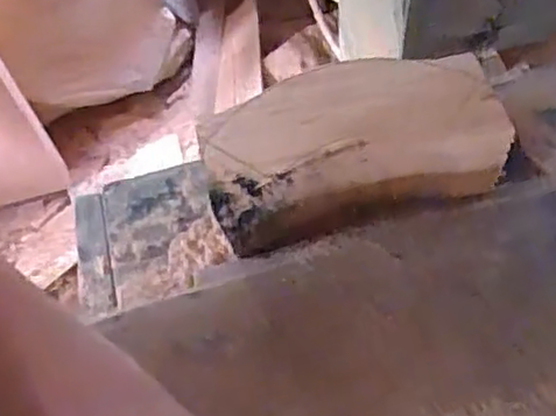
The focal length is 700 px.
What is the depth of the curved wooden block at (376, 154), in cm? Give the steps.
Edge pixels: (207, 188), (504, 108)
Physical size ≈ 20.4 cm
Apparent size = √((504 − 207)² + (188 − 108)²) = 308 px
Depth = focal length × physical size / apparent size = 700 × 20.4 / 308 = 46.4 cm
